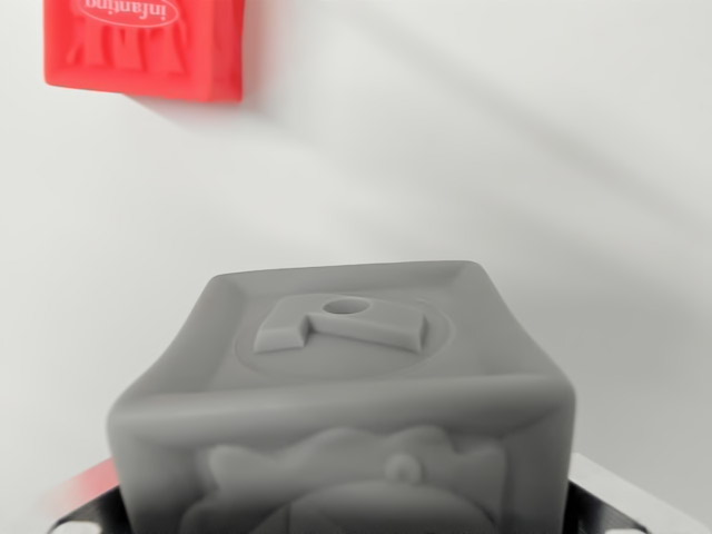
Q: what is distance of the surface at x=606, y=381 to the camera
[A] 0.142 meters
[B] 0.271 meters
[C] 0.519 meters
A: B
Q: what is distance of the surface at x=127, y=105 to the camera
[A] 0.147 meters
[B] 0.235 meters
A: B
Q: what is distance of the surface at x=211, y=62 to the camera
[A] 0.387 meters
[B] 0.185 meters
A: B
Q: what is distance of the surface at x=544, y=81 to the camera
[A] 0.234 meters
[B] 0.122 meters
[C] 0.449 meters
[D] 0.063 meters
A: A
